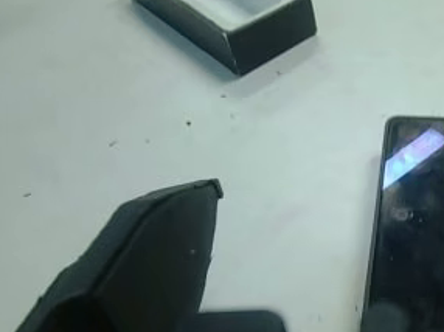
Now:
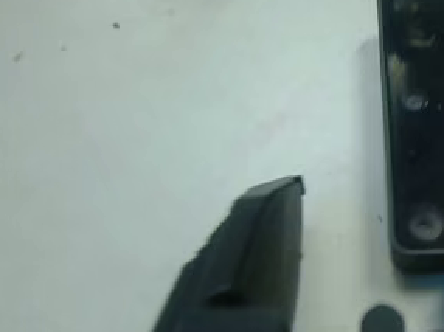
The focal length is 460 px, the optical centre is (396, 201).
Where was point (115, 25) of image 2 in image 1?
[188, 123]
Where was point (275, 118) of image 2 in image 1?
[291, 211]
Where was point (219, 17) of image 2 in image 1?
[266, 124]
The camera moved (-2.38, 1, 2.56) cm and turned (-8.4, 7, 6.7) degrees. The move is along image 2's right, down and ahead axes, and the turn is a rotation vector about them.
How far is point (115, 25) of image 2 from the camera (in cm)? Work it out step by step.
In image 1: (188, 123)
Lens distortion: small
Without the rotation = (188, 123) rotated by (8.4, -7, -6.7) degrees = (94, 75)
Disparity in y = 75 − 25 = 50 px
Pixels from centre = 75 − 201 = -126 px
Depth = (focal length × move down − pixels from centre × move ahead) ÷ disparity = (460 × 1 − (-126) × 2.56) ÷ 50 = (460 − (-322.56)) ÷ 50 = 782.56 ÷ 50 = 15.7 cm
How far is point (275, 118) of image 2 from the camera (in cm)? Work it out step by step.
In image 1: (291, 211)
Lens distortion: small
Without the rotation = (291, 211) rotated by (8.4, -7, -6.7) degrees = (227, 159)
Disparity in x = 227 − 275 = -48 px
Pixels from centre = 227 − 396 = -169 px
Depth = (focal length × move right − pixels from centre × move ahead) ÷ disparity = (460 × (-2.38) − (-169) × 2.56) ÷ (-48) = (-1094.8 − (-432.64)) ÷ (-48) = -662.16 ÷ (-48) = 13.8 cm
